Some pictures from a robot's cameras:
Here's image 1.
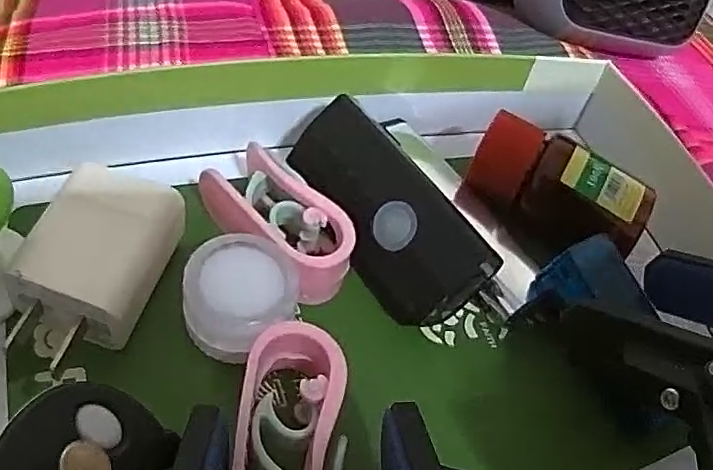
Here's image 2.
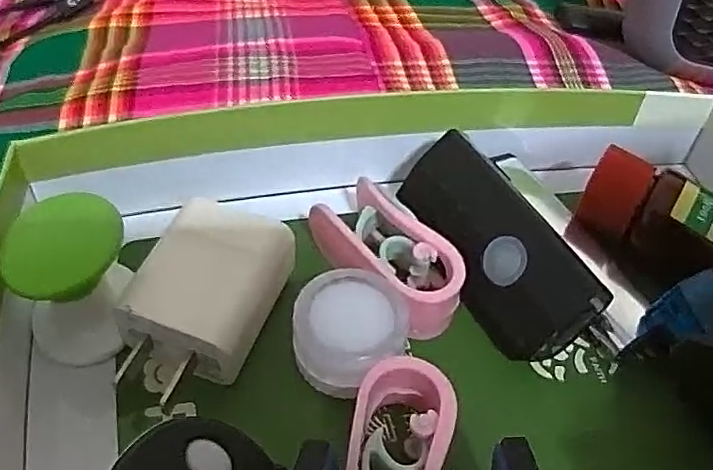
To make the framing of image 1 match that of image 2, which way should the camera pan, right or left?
left
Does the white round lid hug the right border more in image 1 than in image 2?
no
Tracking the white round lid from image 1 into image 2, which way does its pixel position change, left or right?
right
